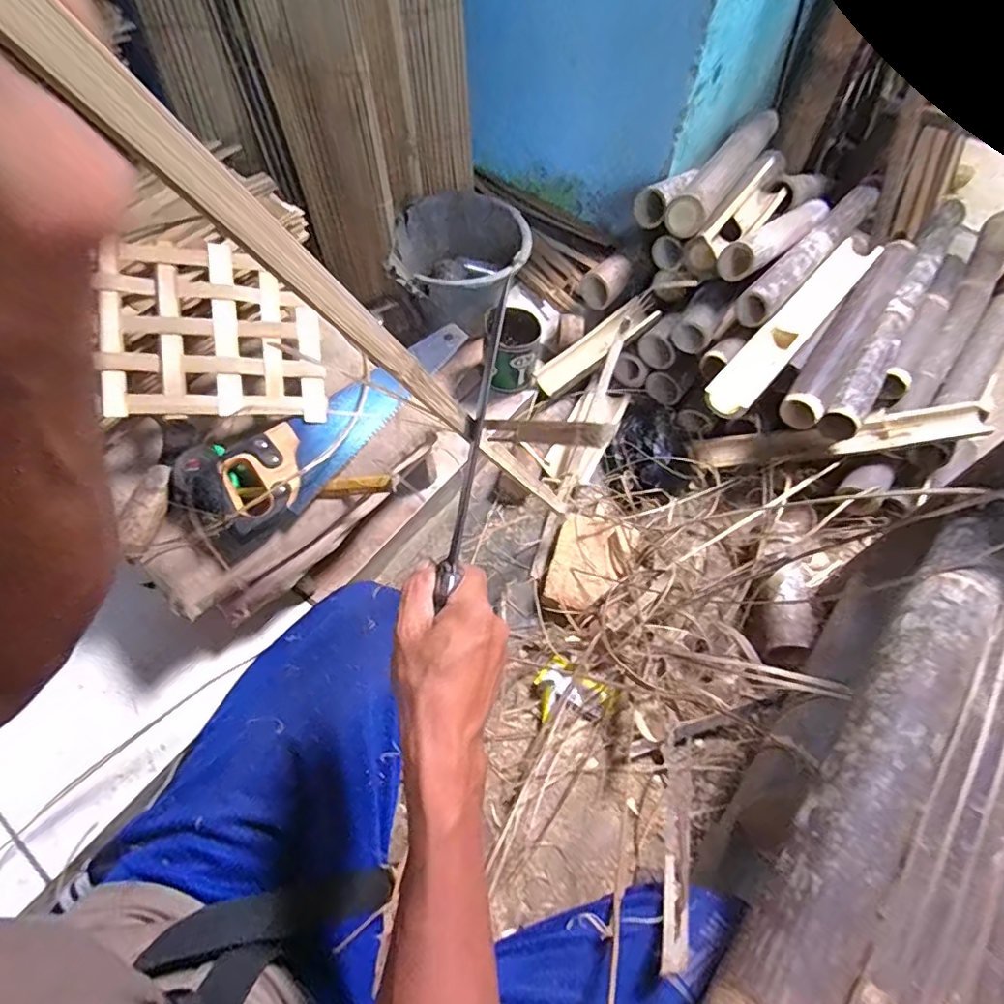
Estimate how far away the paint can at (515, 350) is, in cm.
97.2
